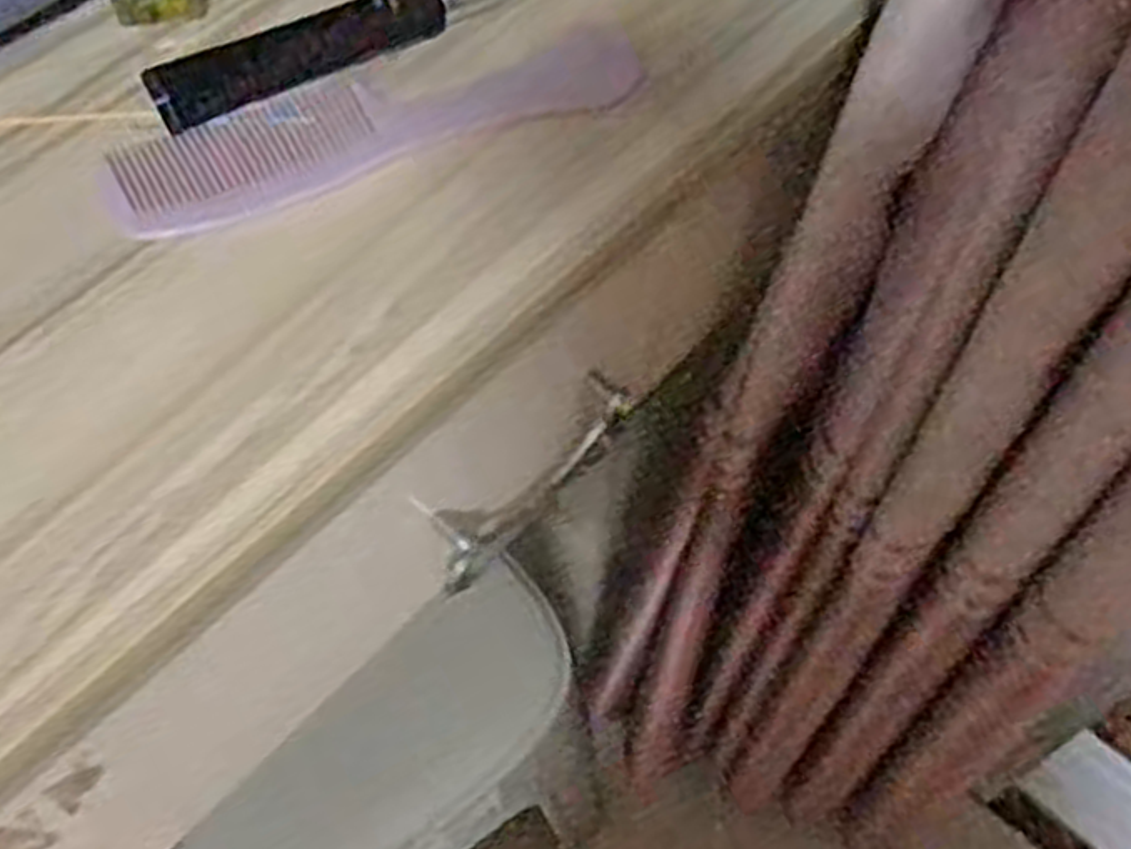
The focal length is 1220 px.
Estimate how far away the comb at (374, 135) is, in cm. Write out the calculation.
Edges: (117, 204), (631, 45)
Physical span ≈ 20.5 cm
Apparent span = √((631 - 117)² + (204 - 45)²) = 538 px
Depth = focal length · physical span / apparent span = 1220 · 20.5 / 538 = 46.5 cm
